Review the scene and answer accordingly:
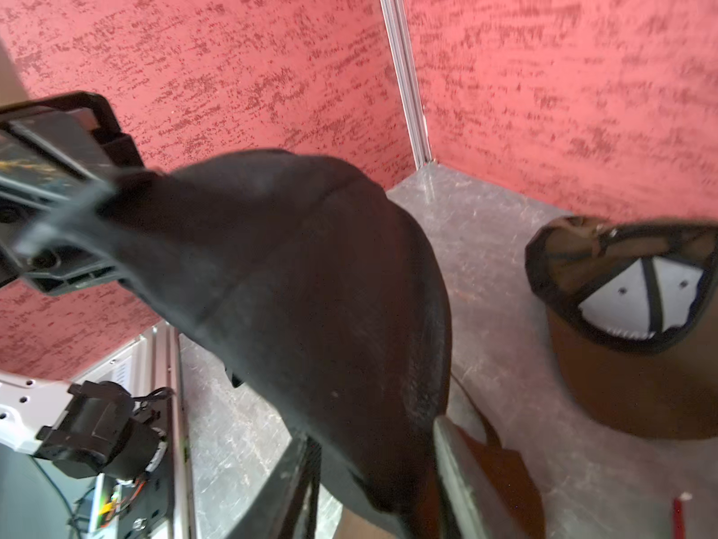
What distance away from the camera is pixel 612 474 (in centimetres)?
28.4

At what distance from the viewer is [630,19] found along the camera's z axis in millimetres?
327

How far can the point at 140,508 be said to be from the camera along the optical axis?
425mm

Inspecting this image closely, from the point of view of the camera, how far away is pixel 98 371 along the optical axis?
2.254 ft

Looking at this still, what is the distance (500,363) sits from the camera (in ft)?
1.278

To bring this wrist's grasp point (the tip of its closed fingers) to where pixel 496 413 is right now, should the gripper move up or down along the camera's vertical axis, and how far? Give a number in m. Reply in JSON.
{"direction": "down", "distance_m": 0.110}

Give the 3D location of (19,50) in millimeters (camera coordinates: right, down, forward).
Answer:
(-473, -286, 444)

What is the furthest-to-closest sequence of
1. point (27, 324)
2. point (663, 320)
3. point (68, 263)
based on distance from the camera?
point (27, 324) → point (663, 320) → point (68, 263)

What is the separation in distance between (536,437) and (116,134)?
0.435m

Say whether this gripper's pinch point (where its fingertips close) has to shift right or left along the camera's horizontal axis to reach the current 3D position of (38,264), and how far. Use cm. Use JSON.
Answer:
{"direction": "left", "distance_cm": 14.4}

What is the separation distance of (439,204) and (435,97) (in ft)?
0.787

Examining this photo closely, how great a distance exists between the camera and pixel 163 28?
498 millimetres

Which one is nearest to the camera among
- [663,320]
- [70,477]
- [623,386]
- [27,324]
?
[623,386]

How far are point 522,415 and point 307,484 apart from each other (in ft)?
1.166

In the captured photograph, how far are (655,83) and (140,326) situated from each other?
0.986 m

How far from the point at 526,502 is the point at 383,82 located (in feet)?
2.484

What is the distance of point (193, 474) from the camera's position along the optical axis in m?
0.445

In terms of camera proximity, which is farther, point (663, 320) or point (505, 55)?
point (505, 55)

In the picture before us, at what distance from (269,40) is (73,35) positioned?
0.936 ft

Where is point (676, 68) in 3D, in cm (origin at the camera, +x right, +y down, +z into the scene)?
(35.7, -21.0, 31.5)

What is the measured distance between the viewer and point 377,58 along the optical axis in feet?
2.219

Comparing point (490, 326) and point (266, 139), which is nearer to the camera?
point (490, 326)

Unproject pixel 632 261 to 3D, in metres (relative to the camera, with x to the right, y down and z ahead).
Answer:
(0.374, -0.010, 0.391)

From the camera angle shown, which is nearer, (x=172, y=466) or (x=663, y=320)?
(x=663, y=320)

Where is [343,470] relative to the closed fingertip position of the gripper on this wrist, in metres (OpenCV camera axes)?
(-0.010, 0.002, -0.013)

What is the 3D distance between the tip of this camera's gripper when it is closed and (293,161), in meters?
0.091

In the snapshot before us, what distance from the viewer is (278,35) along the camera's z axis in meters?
0.573
